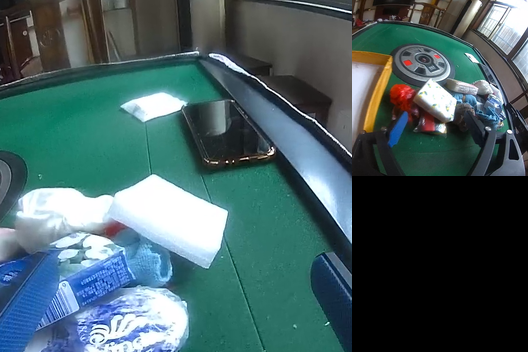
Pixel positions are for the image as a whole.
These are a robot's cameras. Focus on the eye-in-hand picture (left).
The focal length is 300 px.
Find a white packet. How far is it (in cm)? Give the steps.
Pixel: (151, 104)
Opposite edges: (128, 113), (179, 99)
Size in the image = sqrt((179 - 128)**2 + (113 - 99)**2) = 53 px
Real size ~ 8.2 cm
Depth = focal length * real size / size in the image = 300 * 8.2 / 53 = 46.4 cm
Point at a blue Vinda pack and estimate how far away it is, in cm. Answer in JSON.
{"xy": [128, 332], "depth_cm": 11.8}
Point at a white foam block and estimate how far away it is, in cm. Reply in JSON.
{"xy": [172, 221], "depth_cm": 17.3}
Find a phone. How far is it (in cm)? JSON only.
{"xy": [227, 133], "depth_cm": 34.5}
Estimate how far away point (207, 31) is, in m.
1.892
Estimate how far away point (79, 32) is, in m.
2.119
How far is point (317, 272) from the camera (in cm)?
9.8
